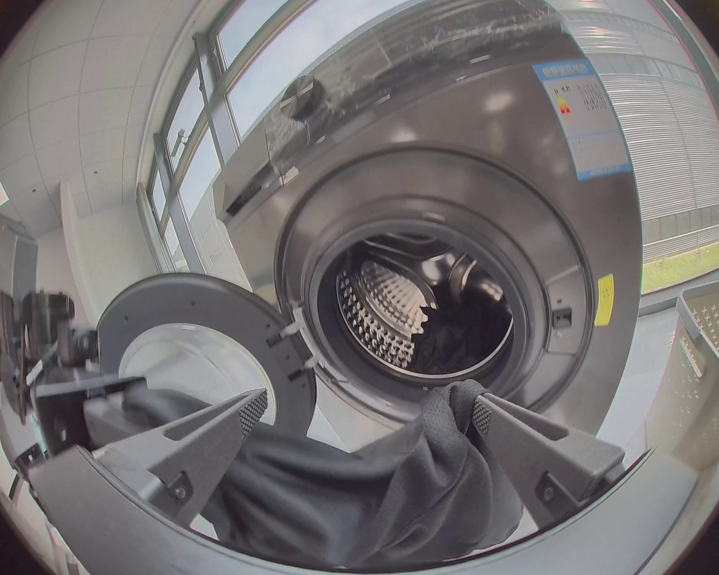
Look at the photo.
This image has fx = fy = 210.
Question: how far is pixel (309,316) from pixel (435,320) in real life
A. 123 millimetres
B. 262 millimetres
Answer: B.

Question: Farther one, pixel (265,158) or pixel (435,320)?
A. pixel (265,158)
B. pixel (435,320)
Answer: B.

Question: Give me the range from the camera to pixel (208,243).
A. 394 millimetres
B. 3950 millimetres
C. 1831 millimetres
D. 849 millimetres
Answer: C.

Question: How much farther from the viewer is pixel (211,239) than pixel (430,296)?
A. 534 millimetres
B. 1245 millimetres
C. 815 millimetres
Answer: B.

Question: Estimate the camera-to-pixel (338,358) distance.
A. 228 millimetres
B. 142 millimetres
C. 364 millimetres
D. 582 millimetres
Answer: C.

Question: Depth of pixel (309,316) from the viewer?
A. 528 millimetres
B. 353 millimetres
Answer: B.

